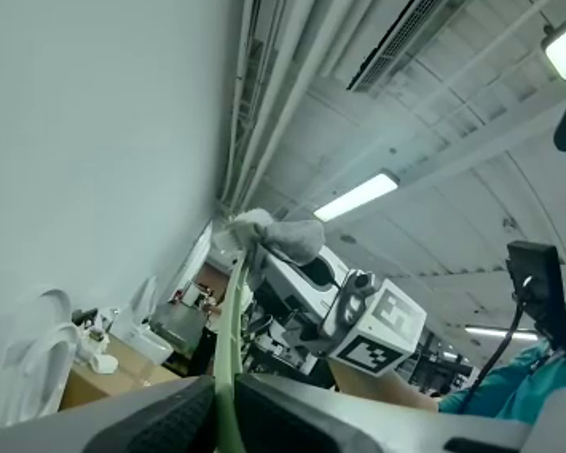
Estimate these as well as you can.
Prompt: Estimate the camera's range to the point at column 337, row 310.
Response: 250 millimetres

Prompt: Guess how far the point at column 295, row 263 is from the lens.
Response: 269 millimetres

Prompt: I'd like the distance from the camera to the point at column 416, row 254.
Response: 3016 millimetres

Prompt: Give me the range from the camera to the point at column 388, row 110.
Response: 1711 millimetres

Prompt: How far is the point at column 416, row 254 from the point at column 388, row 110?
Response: 1974 millimetres

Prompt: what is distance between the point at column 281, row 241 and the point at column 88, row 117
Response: 793 millimetres

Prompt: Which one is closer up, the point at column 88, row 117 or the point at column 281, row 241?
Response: The point at column 281, row 241

